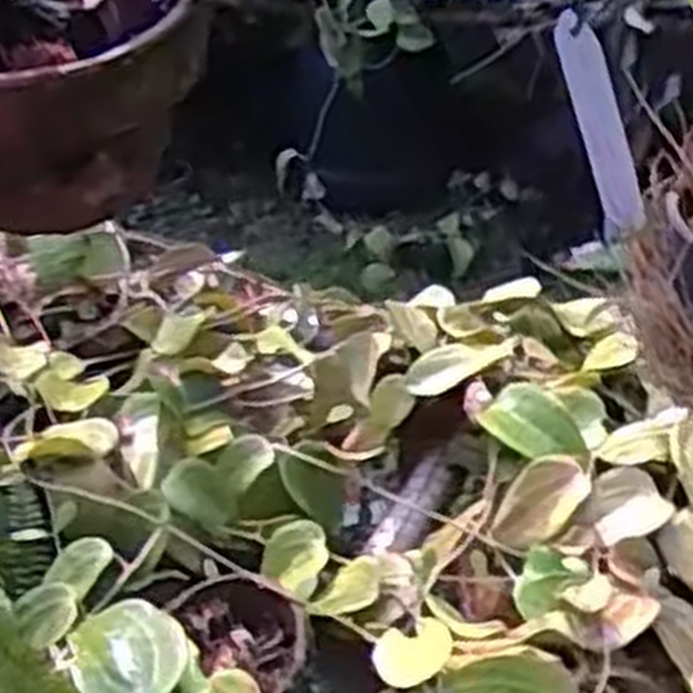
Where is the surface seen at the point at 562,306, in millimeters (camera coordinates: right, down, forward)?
(254, -47, 1439)

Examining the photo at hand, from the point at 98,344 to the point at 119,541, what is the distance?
0.373 m

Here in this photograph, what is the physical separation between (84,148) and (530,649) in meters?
0.668

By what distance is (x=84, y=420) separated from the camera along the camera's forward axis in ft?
4.121

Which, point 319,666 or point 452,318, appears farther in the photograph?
point 452,318

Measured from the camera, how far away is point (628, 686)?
105.0 cm

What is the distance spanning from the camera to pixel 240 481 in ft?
3.969

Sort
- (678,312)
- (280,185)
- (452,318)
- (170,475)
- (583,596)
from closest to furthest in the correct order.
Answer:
(678,312), (583,596), (170,475), (452,318), (280,185)

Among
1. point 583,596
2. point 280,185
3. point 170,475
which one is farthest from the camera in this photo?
point 280,185

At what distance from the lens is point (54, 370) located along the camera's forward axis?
134.5 centimetres

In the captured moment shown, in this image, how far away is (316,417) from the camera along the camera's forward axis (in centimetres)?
137.0

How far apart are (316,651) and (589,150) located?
75.0 cm

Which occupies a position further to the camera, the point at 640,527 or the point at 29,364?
the point at 29,364

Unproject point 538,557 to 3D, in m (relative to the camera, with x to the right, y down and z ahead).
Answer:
(0.177, 0.196, 1.130)

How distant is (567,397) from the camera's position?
124.9 centimetres

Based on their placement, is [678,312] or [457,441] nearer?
[678,312]

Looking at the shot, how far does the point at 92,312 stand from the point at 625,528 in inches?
28.69

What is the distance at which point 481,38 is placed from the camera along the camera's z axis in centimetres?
281.5

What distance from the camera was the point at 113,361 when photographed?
1.420 metres

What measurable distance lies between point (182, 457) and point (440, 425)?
311 mm

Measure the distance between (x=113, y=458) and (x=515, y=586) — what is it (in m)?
0.418

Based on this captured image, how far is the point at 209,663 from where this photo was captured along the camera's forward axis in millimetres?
1020

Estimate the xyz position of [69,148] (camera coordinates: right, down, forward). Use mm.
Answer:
(-110, -78, 482)
